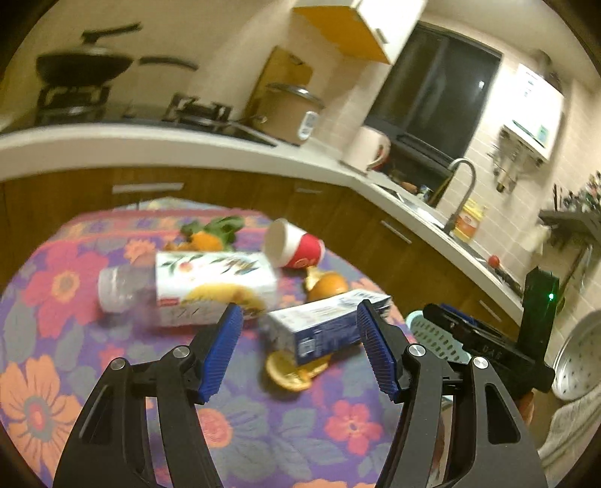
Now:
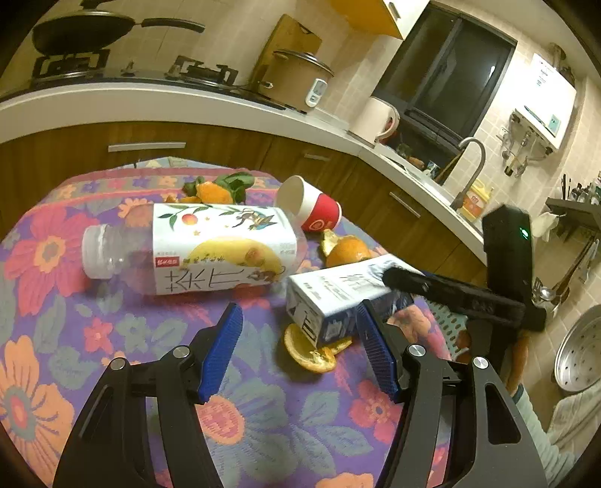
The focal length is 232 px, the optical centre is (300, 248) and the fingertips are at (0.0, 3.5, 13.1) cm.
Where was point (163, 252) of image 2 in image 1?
[165, 294]
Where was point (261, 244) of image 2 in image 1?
[245, 287]
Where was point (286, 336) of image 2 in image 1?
[268, 362]
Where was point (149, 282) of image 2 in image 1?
[155, 316]
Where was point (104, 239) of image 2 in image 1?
[117, 280]
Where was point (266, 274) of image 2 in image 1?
[251, 311]
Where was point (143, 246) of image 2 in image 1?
[148, 284]
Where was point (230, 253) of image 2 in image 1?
[220, 295]
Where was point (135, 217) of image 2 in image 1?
[141, 261]
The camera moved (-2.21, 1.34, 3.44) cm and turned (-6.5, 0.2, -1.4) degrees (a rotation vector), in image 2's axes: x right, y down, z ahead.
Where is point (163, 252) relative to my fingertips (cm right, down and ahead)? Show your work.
In image 1: (165, 294)
Lens distortion: too large to triangulate
Depth ~ 12.8 cm
Right of the camera ~ -8.7 cm
Down from the camera ~ 0.3 cm
Offset = (right, down, depth) - fingertips = (-8.7, 0.3, 12.8) - (0.0, 3.5, 13.1) = (-8.7, -3.2, -0.3) cm
If I closed now, would that point be between the fingertips? no
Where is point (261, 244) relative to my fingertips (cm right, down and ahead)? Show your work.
In image 1: (245, 287)
Lens distortion: too large to triangulate
Depth ~ 17.1 cm
Right of the camera = (x - centre x) * depth / focal length = (261 - 300) * 17.1 / 232 = -2.9 cm
Down from the camera = (y - centre y) * depth / focal length = (244 - 248) * 17.1 / 232 = -0.3 cm
Offset = (right, down, depth) - fingertips = (-2.9, -0.3, 17.1) - (0.0, 3.5, 13.1) = (-2.9, -3.8, 4.0) cm
If I closed now, would that point be between the fingertips? no
